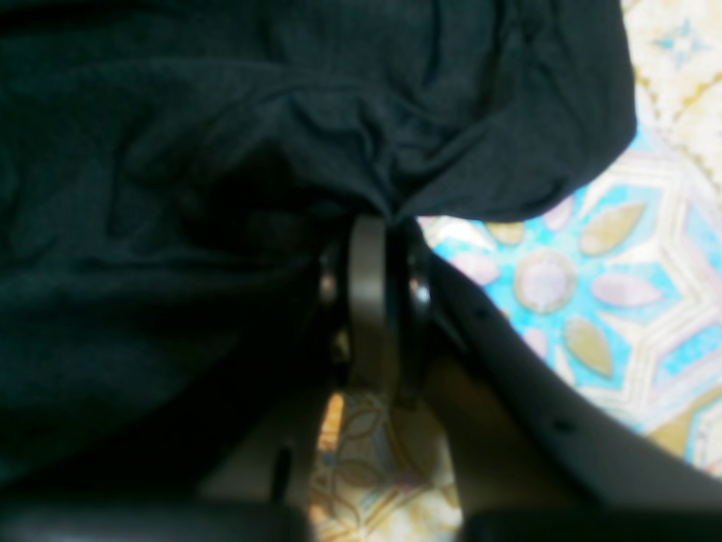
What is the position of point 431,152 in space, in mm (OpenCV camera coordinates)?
(18, -31, 106)

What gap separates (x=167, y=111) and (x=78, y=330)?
67 millimetres

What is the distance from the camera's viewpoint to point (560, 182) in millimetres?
103

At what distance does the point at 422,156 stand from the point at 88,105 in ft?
0.305

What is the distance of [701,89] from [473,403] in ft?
0.333

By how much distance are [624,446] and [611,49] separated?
3.85 inches

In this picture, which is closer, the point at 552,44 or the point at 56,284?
the point at 552,44

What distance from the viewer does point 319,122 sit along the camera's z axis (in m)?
0.107

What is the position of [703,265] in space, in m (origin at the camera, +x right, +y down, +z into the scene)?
(0.090, -0.002, 0.103)

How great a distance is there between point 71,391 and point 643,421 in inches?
6.38

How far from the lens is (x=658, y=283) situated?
0.346 feet

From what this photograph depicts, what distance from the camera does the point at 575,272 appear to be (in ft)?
0.359

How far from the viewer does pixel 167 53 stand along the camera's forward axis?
0.114 meters

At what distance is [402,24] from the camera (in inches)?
4.16

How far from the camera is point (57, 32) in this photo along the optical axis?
0.119 meters

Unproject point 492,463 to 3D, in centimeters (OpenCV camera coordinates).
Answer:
(2.2, 3.2, 6.7)

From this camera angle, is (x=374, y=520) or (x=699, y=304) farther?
(x=374, y=520)

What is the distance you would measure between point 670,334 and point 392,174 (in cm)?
8.6

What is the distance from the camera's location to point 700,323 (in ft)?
0.342

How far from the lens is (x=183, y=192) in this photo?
11.5 centimetres
